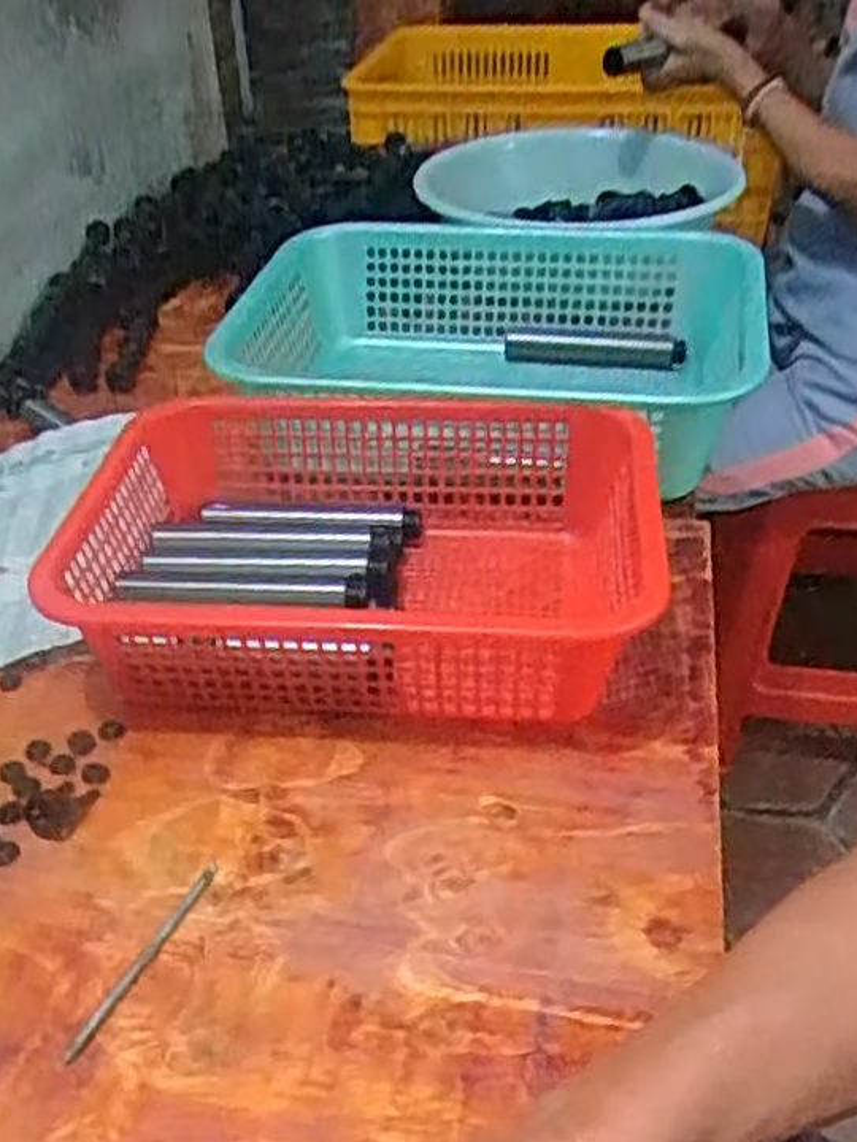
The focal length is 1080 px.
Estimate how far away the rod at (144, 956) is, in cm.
49.6
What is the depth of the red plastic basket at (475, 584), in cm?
64.6
